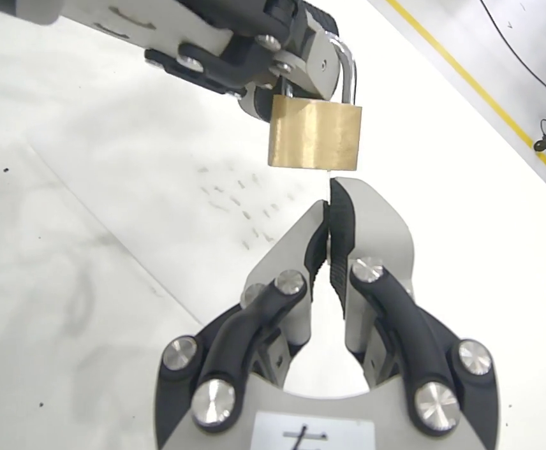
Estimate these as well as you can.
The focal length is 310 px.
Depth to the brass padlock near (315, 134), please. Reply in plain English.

About 13.7 centimeters.

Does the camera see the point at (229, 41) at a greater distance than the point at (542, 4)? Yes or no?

no

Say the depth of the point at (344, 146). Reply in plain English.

Approximately 13.9 centimeters.

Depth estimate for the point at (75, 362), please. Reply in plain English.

20.3 centimeters from the camera.

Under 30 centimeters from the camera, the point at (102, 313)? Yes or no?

yes

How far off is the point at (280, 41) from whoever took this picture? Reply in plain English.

8.8 centimeters.

